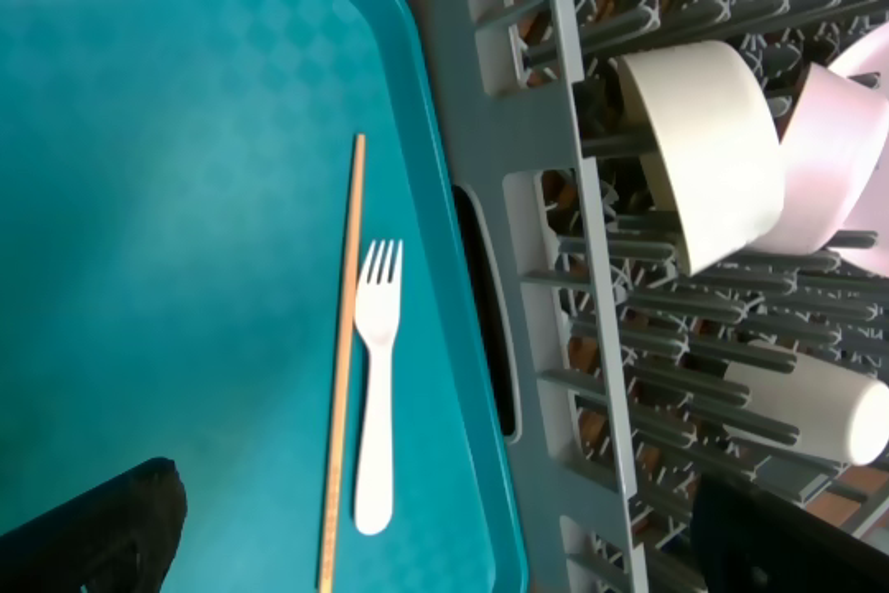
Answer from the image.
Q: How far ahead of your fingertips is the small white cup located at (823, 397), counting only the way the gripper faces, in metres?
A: Around 0.211 m
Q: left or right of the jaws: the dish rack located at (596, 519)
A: Right
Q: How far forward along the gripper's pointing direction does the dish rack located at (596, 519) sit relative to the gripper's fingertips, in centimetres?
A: Around 12.6 cm
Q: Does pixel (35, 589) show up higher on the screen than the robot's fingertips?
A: No
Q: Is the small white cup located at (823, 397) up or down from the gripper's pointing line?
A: Down
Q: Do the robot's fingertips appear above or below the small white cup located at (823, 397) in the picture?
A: Below
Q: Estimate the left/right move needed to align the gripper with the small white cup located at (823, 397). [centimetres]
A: Right: 25.1 cm
